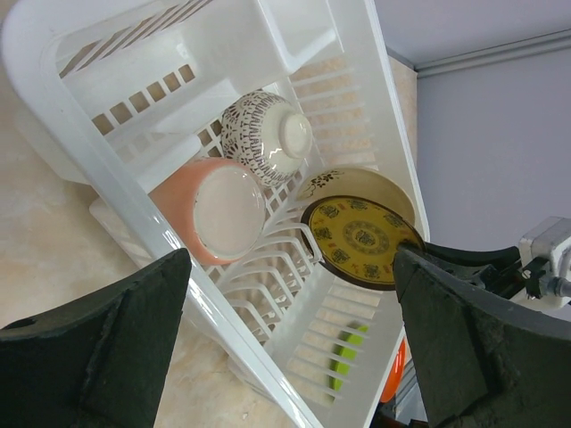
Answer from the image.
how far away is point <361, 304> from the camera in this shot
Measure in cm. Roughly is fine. Approximately 47 cm.
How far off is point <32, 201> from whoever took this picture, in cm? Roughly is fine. Approximately 25 cm.
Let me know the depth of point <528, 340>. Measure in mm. Close to 64 mm.
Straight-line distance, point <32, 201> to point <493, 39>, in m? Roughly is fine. Close to 0.85 m.
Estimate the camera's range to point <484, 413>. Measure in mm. Looks like 80 mm.
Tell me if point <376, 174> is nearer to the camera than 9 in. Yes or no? no
